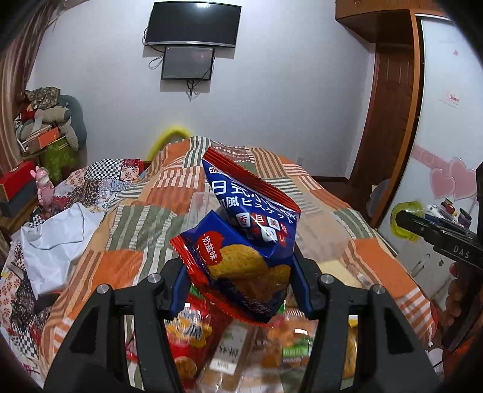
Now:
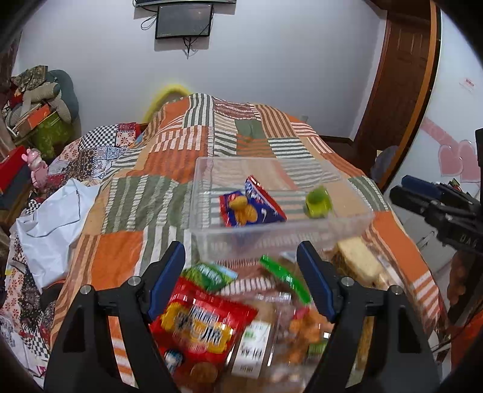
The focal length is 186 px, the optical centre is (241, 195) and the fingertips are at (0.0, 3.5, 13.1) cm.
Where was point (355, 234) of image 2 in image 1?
[334, 257]
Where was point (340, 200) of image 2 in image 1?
[322, 229]
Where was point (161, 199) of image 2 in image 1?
[160, 226]
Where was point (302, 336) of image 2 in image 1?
[278, 342]
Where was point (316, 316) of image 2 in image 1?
[291, 322]
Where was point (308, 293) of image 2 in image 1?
[286, 302]
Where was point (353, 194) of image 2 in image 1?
[336, 224]
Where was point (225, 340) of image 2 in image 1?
[205, 336]
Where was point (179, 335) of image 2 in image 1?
[166, 329]
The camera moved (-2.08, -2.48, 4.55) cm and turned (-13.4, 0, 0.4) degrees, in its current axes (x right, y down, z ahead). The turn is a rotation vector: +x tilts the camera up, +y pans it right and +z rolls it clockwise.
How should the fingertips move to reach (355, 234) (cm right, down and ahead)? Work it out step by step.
Same point in image 1: (334, 257)
Lens distortion: too large to triangulate
Depth: about 25.3 cm
Right of the camera: about 18.2 cm
Down from the camera: about 6.3 cm
From the fingertips = (right, down, depth) - fingertips = (18.2, 6.3, 25.3) - (0.0, 3.5, 13.1) = (18.2, 2.8, 12.2) cm
If I closed now, would that point be between the fingertips? no
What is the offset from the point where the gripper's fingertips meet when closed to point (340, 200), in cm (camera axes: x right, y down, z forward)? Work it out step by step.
Same point in image 1: (322, 229)
Lens distortion: too large to triangulate
Depth: about 32.0 cm
Right of the camera: about 18.8 cm
Down from the camera: about 0.9 cm
From the fingertips = (right, down, depth) - fingertips = (18.8, 0.9, 32.0) - (0.0, 3.5, 13.1) = (18.8, -2.6, 18.9) cm
If I closed now, would that point be between the fingertips? no
